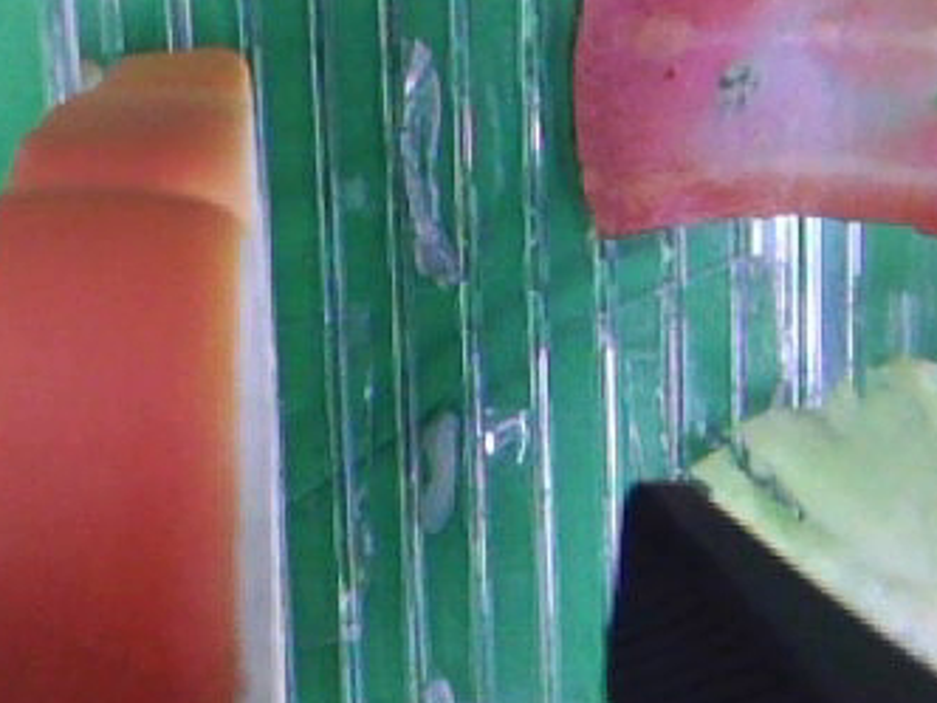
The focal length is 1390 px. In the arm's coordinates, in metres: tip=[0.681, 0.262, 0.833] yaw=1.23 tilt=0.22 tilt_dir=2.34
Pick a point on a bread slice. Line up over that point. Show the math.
Bread slice: pixel (97, 540)
Going straight down, the gripper lands at: (198, 320)
Error right in the picture ≈ -0.015 m
Error up in the picture ≈ 0.016 m (measured in the arm's xy plane; from this camera angle, the point appears below the landing spot)
Picture right, in the arm's axes = (cos(yaw), sin(yaw)) = (cos(1.23), sin(1.23)) = (0.334, 0.942)
Picture up, in the arm's axes = (-sin(yaw), cos(yaw)) = (-0.942, 0.334)
Move = error right * picture right + error up * picture up = -0.015 * (0.334, 0.942) + 0.016 * (-0.942, 0.334) = (-0.020, -0.009) m
Goal = tip + move = (0.681, 0.262) + (-0.020, -0.009) = (0.661, 0.253) m
Distance to move = sqrt((-0.020)^2 + (-0.009)^2) = 0.022 m
Lined up already (within 0.02 m)? 0.022 >= 0.02, so no
